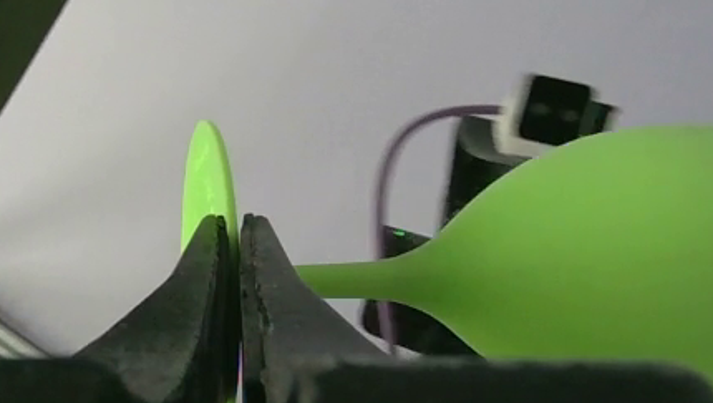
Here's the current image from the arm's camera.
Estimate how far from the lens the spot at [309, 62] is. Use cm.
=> About 80.1 centimeters.
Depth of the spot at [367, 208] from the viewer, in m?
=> About 0.833 meters.
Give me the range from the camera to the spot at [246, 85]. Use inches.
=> About 31.8 inches.
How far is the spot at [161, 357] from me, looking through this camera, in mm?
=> About 75 millimeters.
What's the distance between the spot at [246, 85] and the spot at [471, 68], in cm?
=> About 25.0 centimeters.
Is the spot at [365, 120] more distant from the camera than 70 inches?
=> No.
